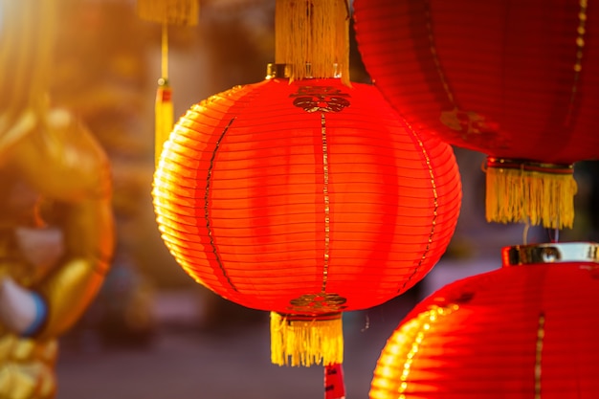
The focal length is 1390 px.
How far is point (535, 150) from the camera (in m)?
1.172
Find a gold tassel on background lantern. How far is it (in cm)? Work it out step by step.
Pixel: (530, 192)
Edges: (486, 185), (573, 200)
Apparent span = sqrt((573 - 486)**2 + (200 - 185)**2) = 88 px
Actual span ~ 7.7 cm
Distance from the camera = focal length * actual span / apparent span = 1390 * 7.7 / 88 = 121.6 cm
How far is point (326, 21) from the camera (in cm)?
144.3
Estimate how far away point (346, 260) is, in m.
1.345
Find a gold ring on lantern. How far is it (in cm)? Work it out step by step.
Pixel: (529, 166)
Edges: (487, 162), (573, 169)
Apparent span = sqrt((573 - 487)**2 + (169 - 162)**2) = 86 px
Actual span ~ 7.5 cm
Distance from the camera = focal length * actual span / apparent span = 1390 * 7.5 / 86 = 121.2 cm
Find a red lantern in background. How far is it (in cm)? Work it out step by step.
Pixel: (303, 204)
Edges: (157, 178), (453, 230)
Apparent span = sqrt((453 - 157)**2 + (230 - 178)**2) = 301 px
Actual span ~ 29.3 cm
Distance from the camera = focal length * actual span / apparent span = 1390 * 29.3 / 301 = 135.3 cm
